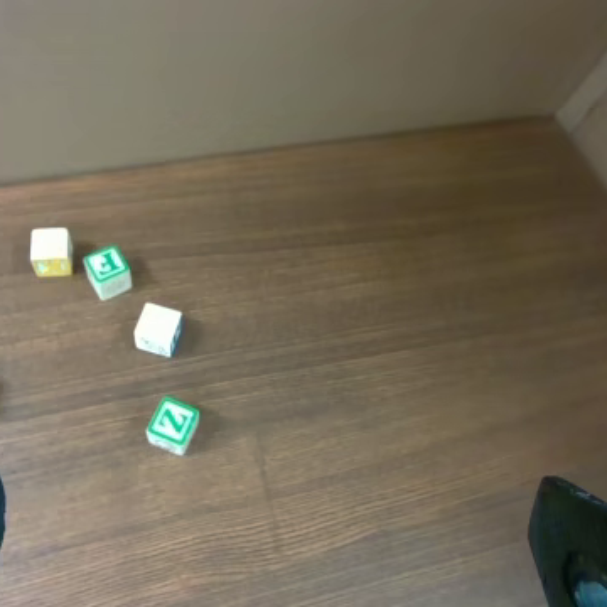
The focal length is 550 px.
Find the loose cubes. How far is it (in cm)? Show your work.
Position in the image: (171, 424)
Endpoints: (163, 447), (184, 401)
Apparent size = sqrt((184 - 163)^2 + (447 - 401)^2) = 51 px
Actual size: about 3.6 cm
Distance from the camera = focal length * actual size / apparent size = 550 * 3.6 / 51 = 38.8 cm
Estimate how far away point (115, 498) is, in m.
0.402
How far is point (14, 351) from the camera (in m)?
0.446
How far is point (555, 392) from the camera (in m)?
0.497
